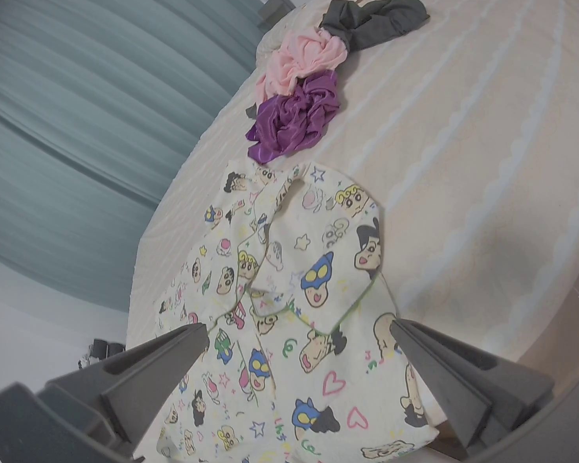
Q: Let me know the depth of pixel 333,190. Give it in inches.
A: 9.9in
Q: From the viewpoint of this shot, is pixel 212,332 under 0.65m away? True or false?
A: true
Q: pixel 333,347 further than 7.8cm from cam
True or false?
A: true
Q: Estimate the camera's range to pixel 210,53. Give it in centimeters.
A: 104.5cm
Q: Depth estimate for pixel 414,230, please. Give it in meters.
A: 0.169m
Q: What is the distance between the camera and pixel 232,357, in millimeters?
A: 259mm
